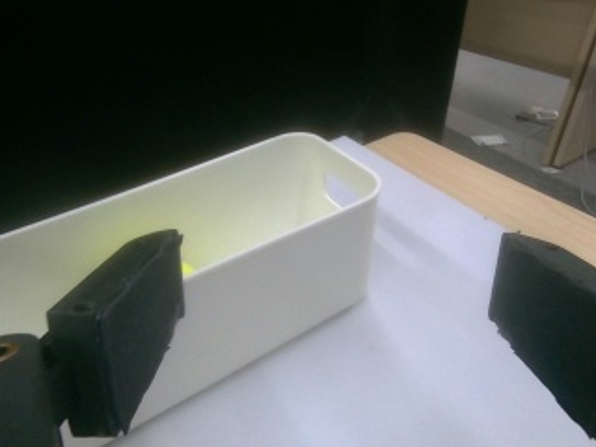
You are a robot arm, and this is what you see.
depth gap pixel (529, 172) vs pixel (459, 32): 393mm.
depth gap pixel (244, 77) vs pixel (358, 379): 842mm.
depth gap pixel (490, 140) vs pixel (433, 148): 1275mm.
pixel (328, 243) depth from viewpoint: 226mm.
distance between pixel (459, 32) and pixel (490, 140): 733mm.
